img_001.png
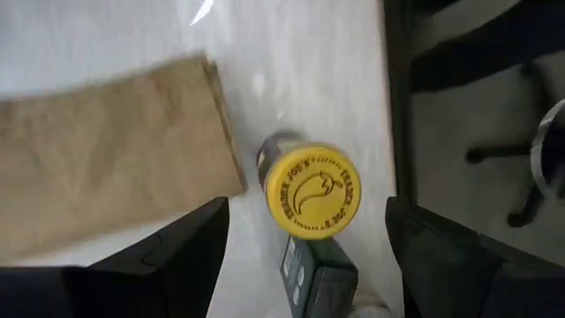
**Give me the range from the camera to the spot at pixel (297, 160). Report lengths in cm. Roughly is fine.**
15

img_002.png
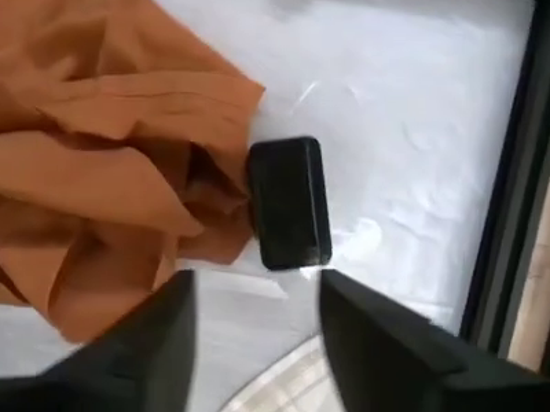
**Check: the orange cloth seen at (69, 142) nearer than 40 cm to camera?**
yes

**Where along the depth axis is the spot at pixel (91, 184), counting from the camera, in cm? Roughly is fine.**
20

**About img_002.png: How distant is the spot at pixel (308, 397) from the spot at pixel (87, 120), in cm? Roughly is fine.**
21

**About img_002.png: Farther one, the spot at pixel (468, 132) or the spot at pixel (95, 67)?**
spot at pixel (468, 132)

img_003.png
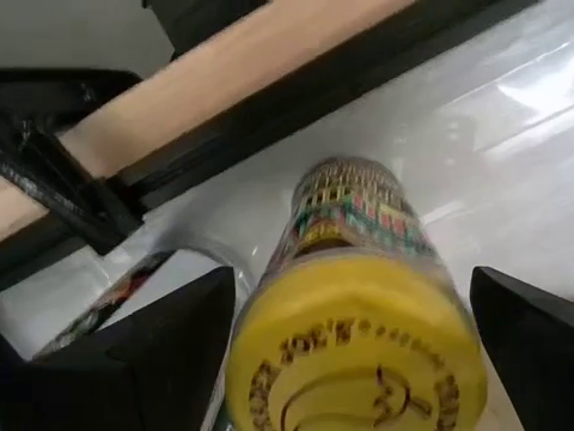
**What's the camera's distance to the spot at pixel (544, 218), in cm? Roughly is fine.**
16

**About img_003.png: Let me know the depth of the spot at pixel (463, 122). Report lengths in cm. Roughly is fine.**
15

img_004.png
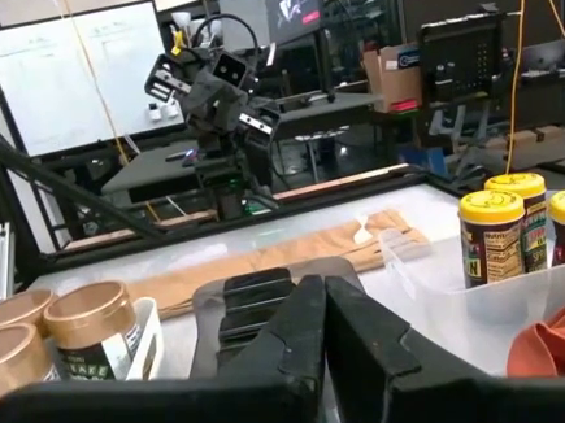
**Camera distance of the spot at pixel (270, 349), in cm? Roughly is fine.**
7

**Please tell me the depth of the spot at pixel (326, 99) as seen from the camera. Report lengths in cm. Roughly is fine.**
120

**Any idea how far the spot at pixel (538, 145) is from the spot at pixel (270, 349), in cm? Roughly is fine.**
435

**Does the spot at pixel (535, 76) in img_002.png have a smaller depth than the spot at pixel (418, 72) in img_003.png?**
no

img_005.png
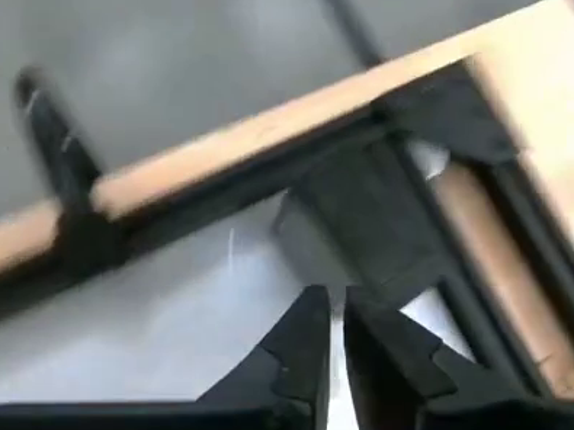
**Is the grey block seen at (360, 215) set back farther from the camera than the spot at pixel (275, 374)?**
yes

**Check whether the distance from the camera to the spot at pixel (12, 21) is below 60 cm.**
no

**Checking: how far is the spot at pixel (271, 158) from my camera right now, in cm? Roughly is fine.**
24

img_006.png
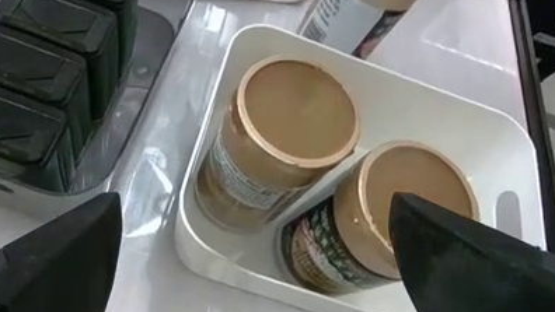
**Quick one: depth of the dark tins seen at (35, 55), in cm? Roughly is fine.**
20

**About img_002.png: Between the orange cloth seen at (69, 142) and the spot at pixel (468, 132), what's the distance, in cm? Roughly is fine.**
23

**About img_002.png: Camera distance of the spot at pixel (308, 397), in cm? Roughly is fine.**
28

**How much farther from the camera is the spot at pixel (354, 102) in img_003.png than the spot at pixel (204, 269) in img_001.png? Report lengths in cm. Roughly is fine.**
7

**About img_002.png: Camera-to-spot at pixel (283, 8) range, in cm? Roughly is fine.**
27

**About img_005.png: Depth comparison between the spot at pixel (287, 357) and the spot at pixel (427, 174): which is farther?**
spot at pixel (427, 174)

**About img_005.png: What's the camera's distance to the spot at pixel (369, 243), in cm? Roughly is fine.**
23

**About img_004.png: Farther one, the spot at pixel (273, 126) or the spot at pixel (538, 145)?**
spot at pixel (538, 145)

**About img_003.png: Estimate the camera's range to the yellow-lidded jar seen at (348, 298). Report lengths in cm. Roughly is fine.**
6

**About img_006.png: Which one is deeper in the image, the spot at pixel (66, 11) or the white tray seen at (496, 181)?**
white tray seen at (496, 181)

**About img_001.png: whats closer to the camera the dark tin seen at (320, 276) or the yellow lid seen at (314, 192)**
yellow lid

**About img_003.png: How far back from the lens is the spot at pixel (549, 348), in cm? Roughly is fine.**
7

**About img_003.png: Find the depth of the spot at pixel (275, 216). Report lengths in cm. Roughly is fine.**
18

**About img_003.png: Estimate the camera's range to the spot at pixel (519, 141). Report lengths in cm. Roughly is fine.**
15

